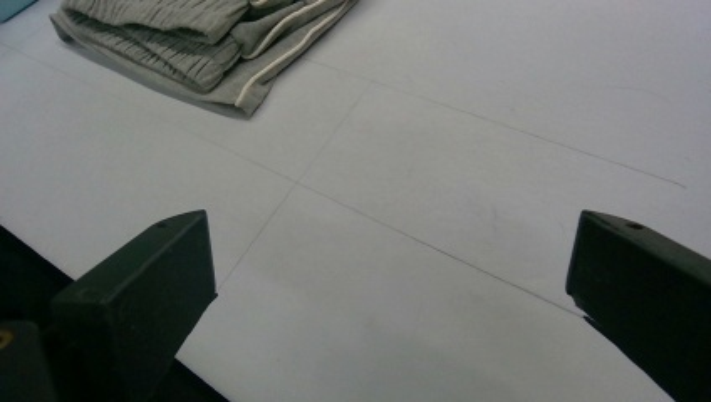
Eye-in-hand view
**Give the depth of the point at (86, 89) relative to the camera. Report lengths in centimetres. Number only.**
27.6

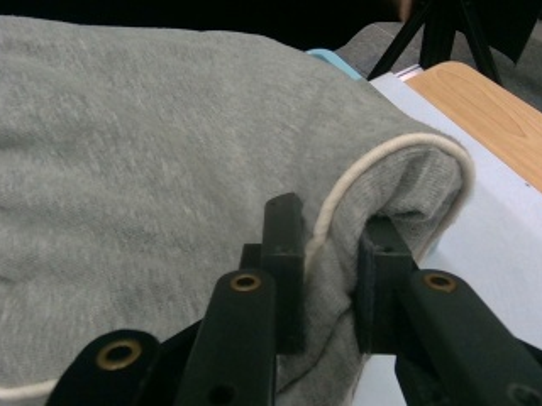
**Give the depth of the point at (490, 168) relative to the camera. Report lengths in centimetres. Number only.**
32.8

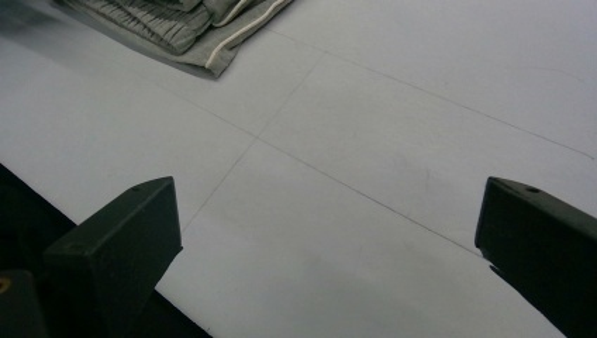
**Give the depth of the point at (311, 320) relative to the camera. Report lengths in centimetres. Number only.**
15.7

